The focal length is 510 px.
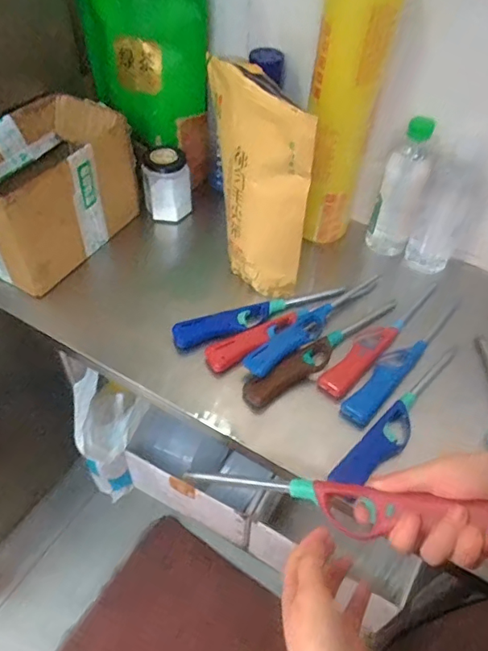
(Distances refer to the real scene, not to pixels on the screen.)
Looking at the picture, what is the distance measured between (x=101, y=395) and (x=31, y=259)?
0.353 m

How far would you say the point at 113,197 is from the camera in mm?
771

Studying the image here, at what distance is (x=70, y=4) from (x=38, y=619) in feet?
4.013

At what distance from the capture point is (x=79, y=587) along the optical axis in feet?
4.033

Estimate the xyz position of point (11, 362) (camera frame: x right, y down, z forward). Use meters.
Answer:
(-0.470, 0.075, 1.041)

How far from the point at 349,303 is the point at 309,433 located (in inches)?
7.94

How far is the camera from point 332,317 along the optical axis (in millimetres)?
684

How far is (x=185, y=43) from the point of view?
734 millimetres

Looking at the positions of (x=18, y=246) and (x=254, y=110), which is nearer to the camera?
(x=254, y=110)

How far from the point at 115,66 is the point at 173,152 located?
0.174 m

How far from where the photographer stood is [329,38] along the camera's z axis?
586 mm

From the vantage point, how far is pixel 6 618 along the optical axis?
44.54 inches

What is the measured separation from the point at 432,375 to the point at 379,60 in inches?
15.12

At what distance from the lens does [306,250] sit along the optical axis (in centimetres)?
79.9

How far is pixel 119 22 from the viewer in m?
0.737

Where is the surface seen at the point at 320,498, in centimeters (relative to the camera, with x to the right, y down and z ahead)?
(6.3, 14.0, 41.2)

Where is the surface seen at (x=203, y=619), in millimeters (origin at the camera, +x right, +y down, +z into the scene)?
(-89, 647, 1126)

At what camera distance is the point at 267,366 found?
609 millimetres

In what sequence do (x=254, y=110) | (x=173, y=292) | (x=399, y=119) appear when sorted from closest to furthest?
(x=254, y=110) → (x=399, y=119) → (x=173, y=292)

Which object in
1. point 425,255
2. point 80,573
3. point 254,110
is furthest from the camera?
point 80,573

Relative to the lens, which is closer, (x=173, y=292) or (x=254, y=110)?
(x=254, y=110)

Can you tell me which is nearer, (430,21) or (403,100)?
(430,21)

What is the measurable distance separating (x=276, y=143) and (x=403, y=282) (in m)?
0.344
